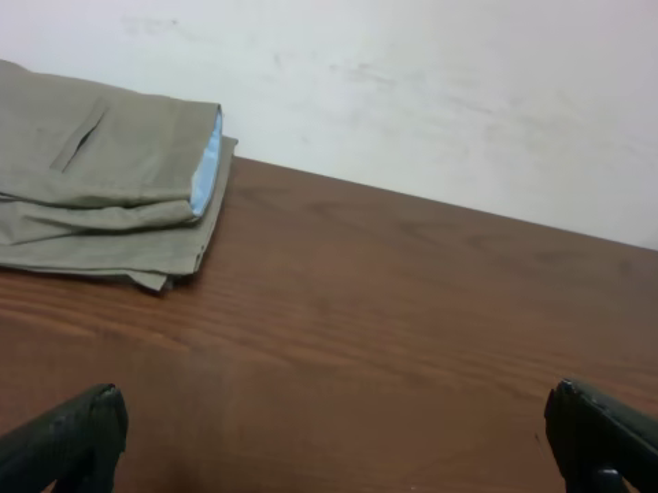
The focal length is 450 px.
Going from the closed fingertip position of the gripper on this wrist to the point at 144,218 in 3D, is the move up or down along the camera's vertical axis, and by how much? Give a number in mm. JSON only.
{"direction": "up", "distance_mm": 56}

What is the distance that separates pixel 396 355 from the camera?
1.181ft

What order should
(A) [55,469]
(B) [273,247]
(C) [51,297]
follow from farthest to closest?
(B) [273,247] > (C) [51,297] > (A) [55,469]

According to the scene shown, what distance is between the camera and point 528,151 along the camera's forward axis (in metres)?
0.609

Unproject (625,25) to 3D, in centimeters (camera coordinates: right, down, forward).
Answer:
(36.1, -26.9, 52.9)

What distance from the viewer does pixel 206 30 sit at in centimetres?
52.0

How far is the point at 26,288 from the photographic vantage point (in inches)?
12.57

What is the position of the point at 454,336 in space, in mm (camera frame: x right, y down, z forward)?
(113, 81, 399)

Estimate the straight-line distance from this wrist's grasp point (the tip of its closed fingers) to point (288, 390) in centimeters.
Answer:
22.0

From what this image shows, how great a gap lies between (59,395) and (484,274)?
41.7cm

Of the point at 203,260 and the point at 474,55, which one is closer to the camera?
the point at 203,260

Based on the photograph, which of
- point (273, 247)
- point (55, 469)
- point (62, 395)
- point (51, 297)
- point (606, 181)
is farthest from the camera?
point (606, 181)

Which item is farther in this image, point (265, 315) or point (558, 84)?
point (558, 84)

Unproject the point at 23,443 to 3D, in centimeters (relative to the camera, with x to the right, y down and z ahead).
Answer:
(-4.7, 3.0, 6.9)

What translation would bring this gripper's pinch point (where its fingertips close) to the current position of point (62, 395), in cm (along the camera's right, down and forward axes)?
(-15.6, 5.3, 16.5)

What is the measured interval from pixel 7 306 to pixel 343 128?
0.417 m

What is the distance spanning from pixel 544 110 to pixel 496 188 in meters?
0.120

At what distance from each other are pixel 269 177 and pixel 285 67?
135mm

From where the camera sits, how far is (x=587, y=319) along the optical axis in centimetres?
48.0

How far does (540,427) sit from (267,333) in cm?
21.9

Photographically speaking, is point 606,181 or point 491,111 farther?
point 606,181

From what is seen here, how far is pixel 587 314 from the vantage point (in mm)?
489

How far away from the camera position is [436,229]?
0.570 meters

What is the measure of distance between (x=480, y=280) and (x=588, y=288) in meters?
0.163

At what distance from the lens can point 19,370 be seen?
0.266 meters

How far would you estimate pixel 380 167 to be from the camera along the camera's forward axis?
2.015 feet

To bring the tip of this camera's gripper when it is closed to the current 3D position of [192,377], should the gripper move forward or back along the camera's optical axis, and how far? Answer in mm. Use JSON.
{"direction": "forward", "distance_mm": 197}
